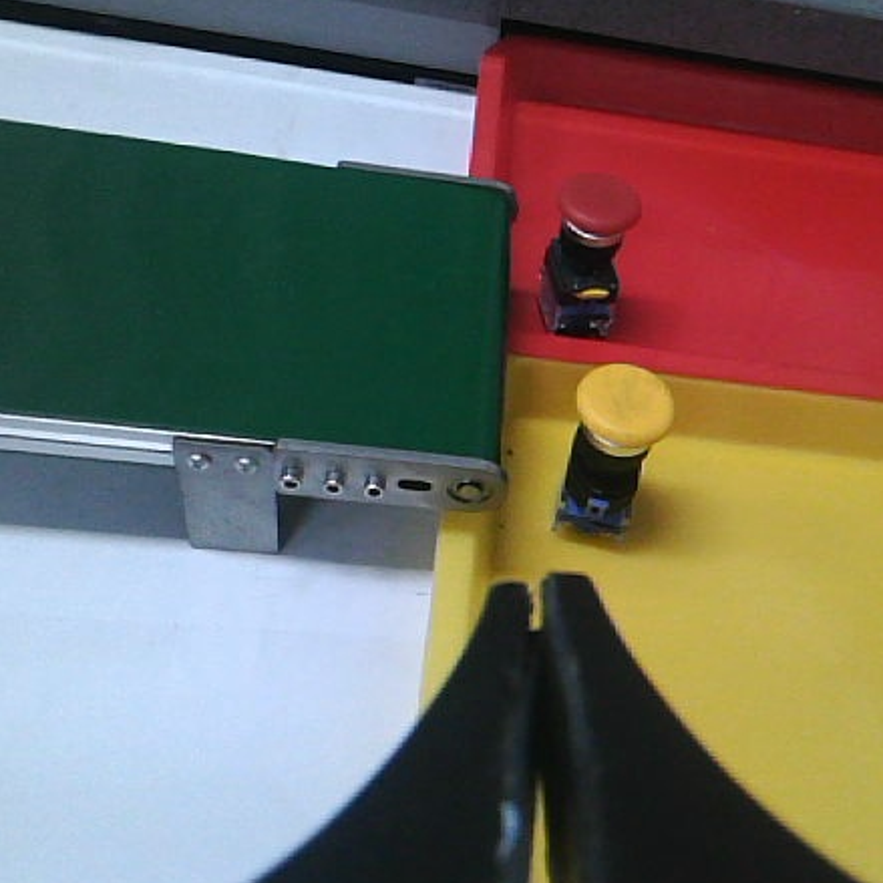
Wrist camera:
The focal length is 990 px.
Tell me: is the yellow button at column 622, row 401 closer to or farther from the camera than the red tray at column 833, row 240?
closer
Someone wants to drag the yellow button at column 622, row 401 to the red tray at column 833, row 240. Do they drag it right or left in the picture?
right
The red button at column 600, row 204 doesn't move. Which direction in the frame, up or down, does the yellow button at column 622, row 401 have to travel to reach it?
up
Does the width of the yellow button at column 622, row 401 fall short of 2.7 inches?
yes
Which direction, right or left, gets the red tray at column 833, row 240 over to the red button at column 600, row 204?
left
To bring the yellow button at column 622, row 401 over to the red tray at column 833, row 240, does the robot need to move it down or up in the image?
up
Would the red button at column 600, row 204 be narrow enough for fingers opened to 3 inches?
yes
